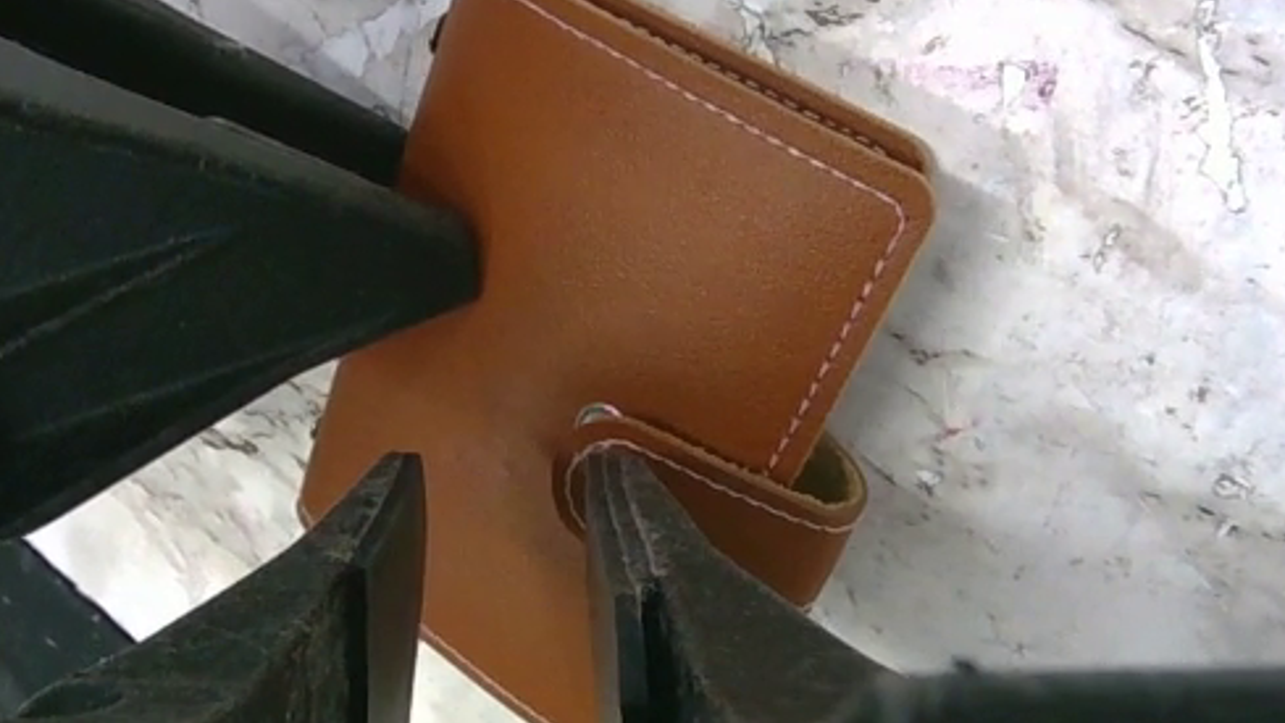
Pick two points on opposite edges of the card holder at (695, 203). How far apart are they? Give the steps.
True span: about 10.5 cm
Edges: (515, 709), (721, 44)
Apparent span = sqrt((721 - 515)^2 + (709 - 44)^2) = 696 px
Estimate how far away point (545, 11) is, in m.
0.151
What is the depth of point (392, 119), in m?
0.190
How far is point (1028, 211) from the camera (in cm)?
14.0
